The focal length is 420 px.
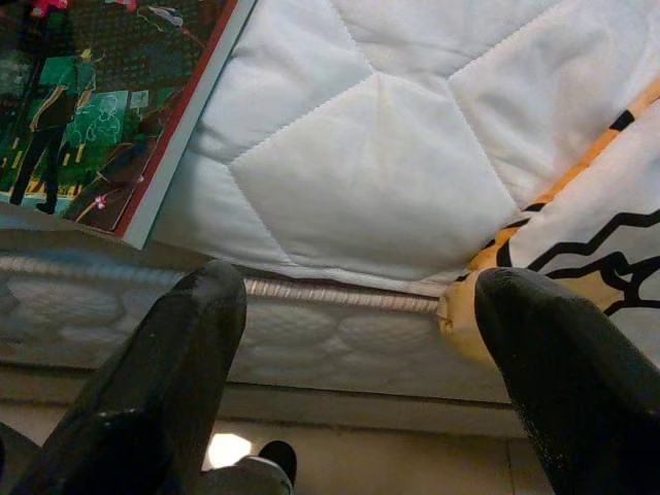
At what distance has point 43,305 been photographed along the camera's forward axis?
27.6 centimetres

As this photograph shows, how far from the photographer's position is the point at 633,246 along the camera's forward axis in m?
0.192

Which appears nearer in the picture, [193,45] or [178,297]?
[178,297]

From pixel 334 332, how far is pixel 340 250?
0.295ft

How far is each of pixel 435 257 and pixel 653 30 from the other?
0.153 m

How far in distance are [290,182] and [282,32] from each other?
0.069 meters

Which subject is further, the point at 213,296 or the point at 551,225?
the point at 551,225

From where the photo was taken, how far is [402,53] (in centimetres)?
19.6

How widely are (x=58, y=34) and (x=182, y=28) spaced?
0.055 metres

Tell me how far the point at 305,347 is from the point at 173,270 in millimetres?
115

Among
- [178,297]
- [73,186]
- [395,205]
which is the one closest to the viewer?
[178,297]

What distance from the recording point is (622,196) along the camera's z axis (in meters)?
0.184

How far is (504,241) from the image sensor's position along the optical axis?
20.0cm

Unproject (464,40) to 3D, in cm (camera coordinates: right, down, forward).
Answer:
(6.6, -9.8, 20.0)

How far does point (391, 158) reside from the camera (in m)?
0.193

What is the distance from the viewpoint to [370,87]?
19.2 centimetres

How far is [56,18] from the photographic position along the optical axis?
0.616 feet

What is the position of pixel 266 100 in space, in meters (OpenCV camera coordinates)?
(-0.027, -0.064, 0.187)

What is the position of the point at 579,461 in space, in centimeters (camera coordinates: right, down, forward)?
(4.0, 3.5, 6.5)

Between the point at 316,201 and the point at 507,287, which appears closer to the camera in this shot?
the point at 507,287

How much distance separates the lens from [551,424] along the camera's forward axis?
0.072 m

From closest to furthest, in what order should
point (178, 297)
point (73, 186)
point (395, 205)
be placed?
point (178, 297) < point (73, 186) < point (395, 205)

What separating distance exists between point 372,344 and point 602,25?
0.225 m
